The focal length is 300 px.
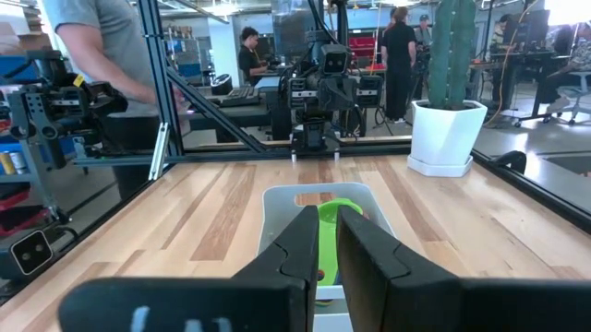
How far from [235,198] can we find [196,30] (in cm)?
393.6

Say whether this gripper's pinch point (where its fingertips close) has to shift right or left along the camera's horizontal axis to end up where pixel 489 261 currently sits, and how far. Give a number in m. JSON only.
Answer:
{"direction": "right", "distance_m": 0.220}

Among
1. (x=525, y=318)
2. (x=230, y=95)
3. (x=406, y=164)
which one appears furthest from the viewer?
(x=230, y=95)

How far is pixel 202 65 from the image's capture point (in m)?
3.955

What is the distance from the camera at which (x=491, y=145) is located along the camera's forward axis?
3339 mm

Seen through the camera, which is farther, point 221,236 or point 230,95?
point 230,95

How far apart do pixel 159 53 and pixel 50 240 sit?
17.66 inches

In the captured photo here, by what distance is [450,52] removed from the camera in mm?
566

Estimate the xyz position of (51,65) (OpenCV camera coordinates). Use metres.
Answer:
(-0.470, -0.193, 0.564)

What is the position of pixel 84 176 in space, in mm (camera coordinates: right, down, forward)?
(-2174, 91, 3023)

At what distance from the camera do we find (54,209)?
7.101 ft

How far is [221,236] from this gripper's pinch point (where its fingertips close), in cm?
36.7

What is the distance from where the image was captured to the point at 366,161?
0.714 metres

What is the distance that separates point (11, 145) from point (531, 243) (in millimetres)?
2892

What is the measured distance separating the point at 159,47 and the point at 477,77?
176.97 inches

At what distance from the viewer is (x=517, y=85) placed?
13.003 feet

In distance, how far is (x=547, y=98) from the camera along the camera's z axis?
152.03 inches

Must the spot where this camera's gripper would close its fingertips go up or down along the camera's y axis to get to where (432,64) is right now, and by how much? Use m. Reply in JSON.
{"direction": "up", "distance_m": 0.227}

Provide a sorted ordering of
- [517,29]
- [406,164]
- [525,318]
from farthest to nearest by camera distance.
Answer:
[517,29]
[406,164]
[525,318]

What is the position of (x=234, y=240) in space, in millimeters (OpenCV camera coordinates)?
(-93, 105, 434)

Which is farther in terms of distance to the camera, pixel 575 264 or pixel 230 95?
pixel 230 95

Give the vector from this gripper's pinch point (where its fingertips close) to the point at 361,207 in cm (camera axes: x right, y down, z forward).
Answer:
(7.5, 3.7, 30.2)

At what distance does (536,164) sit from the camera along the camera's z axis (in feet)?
9.046

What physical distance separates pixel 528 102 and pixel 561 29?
0.899 meters

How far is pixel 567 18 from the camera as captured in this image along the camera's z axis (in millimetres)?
3570

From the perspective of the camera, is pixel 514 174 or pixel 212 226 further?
pixel 514 174

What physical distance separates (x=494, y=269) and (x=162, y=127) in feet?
2.335
